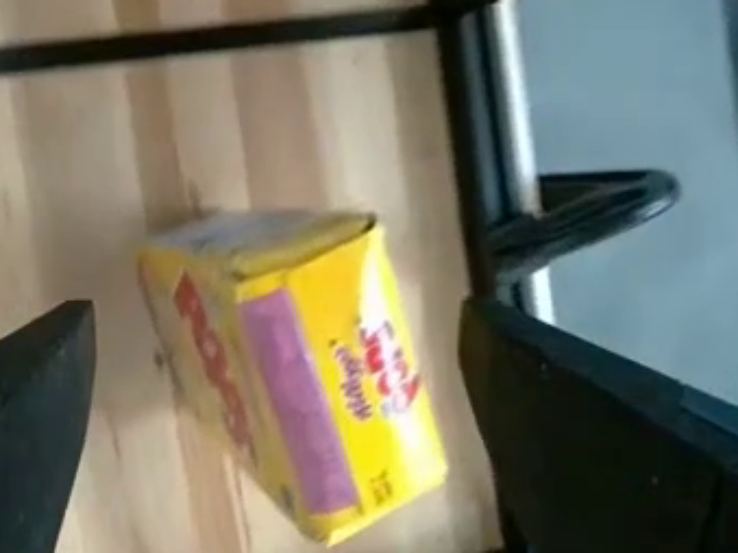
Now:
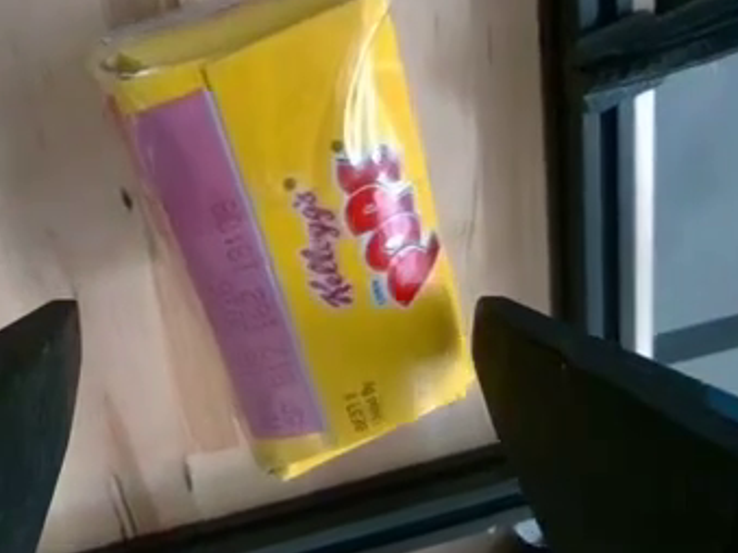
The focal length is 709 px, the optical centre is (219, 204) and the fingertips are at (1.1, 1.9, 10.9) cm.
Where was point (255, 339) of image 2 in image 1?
[314, 443]
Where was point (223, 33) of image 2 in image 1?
[290, 254]
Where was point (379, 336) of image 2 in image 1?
[389, 437]
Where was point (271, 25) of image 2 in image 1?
[319, 249]
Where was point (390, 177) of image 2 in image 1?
[389, 338]
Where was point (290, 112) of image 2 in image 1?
[332, 300]
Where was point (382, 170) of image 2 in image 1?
[384, 334]
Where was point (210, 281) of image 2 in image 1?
[287, 407]
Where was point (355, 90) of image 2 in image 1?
[369, 287]
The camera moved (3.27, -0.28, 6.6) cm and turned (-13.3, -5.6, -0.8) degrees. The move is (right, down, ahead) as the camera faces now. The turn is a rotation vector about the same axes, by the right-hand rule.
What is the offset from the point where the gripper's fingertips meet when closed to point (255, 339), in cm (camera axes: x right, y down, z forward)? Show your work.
In image 1: (314, 443)
Lens distortion: small
Without the rotation = (314, 443) rotated by (13.3, 5.6, 0.8) degrees = (377, 274)
Parallax in x = 377 - 255 = 122 px
Pixels from centre = 377 - 219 = 158 px
Depth = (focal length * move right - pixels from centre * move ahead) / parallax = (709 * 3.27 - 158 * 6.6) / 122 = (2318.43 - 1042.8) / 122 = 1275.63 / 122 = 10.5 cm
Right of the camera = (x - centre x) * depth / focal length = (255 - 219) * 10.5 / 709 = 0.5 cm
Down from the camera = (y - centre y) * depth / focal length = (339 - 204) * 10.5 / 709 = 2.0 cm
Offset = (right, down, depth) - fingertips = (0.5, 2.0, 10.5) - (1.1, 1.9, 10.9) = (-0.6, 0.1, -0.4) cm
Between the fingers? yes
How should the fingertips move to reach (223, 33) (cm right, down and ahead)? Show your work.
In image 1: (290, 254)
Lens distortion: small
Without the rotation = (290, 254) rotated by (13.3, 5.6, 0.8) degrees = (363, 89)
Parallax in x = 363 - 223 = 140 px
Pixels from centre = 363 - 219 = 144 px
Depth = (focal length * move right - pixels from centre * move ahead) / parallax = (709 * 3.27 - 144 * 6.6) / 140 = (2318.43 - 950.4) / 140 = 1368.03 / 140 = 9.8 cm
Right of the camera = (x - centre x) * depth / focal length = (223 - 219) * 9.8 / 709 = 0.1 cm
Down from the camera = (y - centre y) * depth / focal length = (33 - 204) * 9.8 / 709 = -2.4 cm
Offset = (right, down, depth) - fingertips = (0.1, -2.4, 9.8) - (1.1, 1.9, 10.9) = (-1.0, -4.3, -1.1) cm
Between the fingers? no
